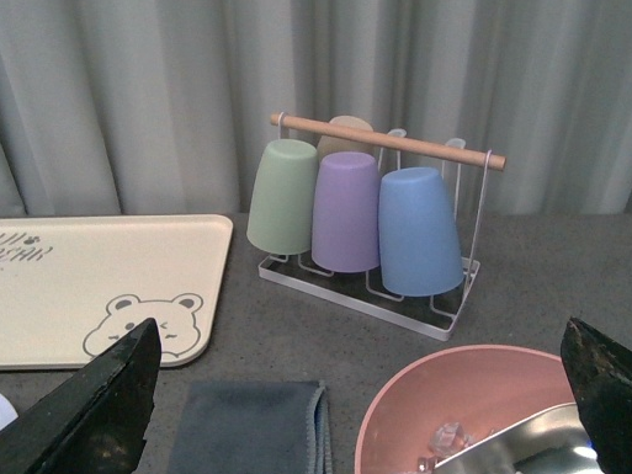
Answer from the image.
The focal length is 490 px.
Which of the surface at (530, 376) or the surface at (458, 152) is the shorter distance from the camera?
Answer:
The surface at (530, 376)
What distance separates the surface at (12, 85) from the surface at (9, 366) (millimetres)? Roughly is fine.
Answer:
347 millimetres
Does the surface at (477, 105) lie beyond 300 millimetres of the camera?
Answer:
Yep
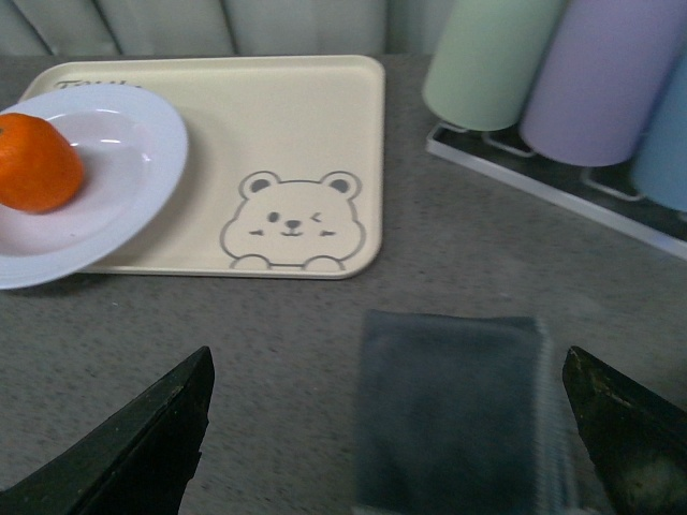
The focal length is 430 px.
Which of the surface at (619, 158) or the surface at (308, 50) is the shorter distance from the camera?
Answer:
The surface at (619, 158)
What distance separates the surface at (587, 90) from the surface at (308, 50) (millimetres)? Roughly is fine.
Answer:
312 millimetres
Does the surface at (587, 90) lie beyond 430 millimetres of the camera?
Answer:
Nope
